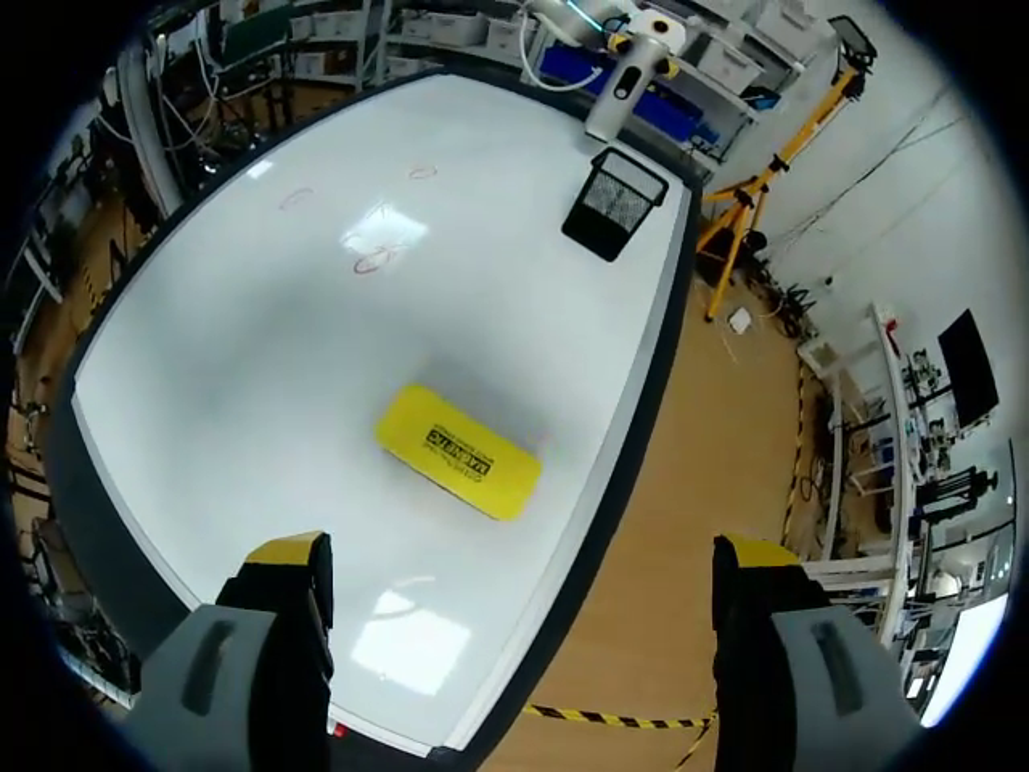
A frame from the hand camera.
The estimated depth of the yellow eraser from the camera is 8.5 inches.
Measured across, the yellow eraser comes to 1.8 inches.
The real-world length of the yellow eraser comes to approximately 4.3 inches.
